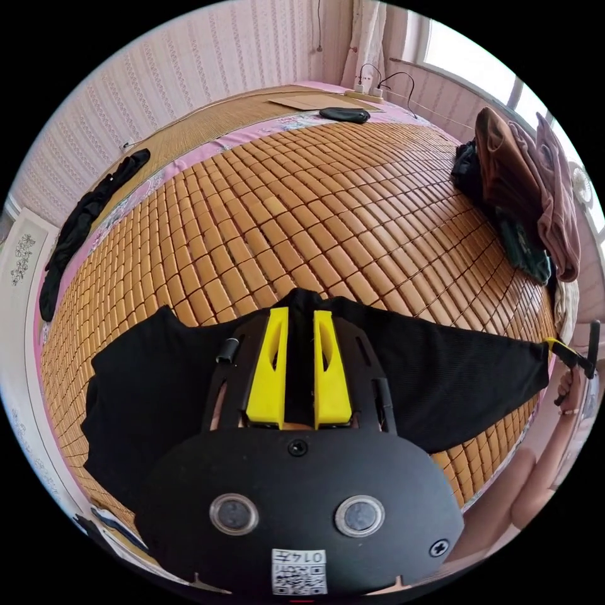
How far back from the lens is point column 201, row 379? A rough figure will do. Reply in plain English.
The distance from the camera to point column 201, row 379 is 17 cm.
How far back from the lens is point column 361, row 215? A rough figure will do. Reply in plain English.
The distance from the camera to point column 361, row 215 is 23 cm.
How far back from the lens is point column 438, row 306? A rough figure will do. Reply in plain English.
The distance from the camera to point column 438, row 306 is 19 cm.
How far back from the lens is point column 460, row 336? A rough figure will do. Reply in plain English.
The distance from the camera to point column 460, row 336 is 17 cm.
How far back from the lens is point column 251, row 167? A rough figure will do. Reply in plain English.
The distance from the camera to point column 251, row 167 is 28 cm.
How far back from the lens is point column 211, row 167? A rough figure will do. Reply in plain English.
The distance from the camera to point column 211, row 167 is 29 cm.
